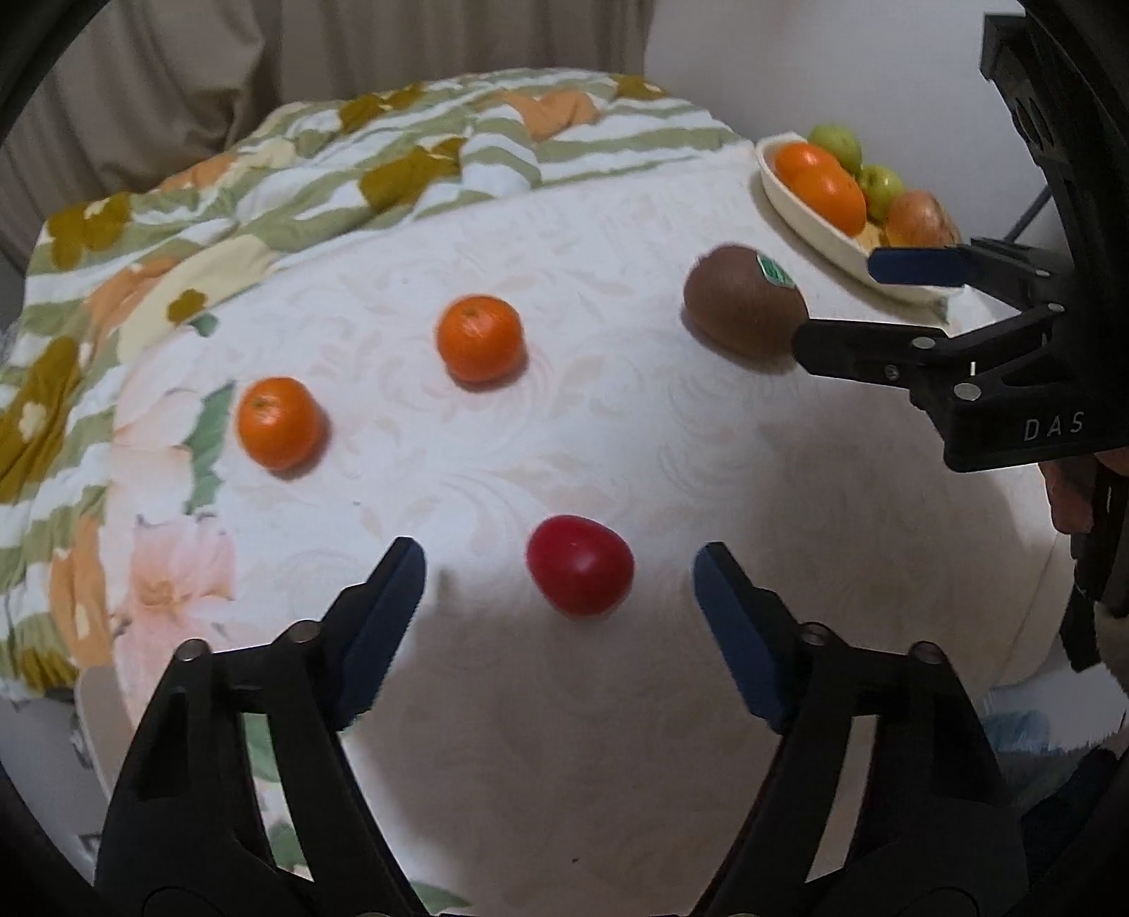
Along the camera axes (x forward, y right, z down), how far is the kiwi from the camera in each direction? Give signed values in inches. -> (6.7, 3.1, -2.1)
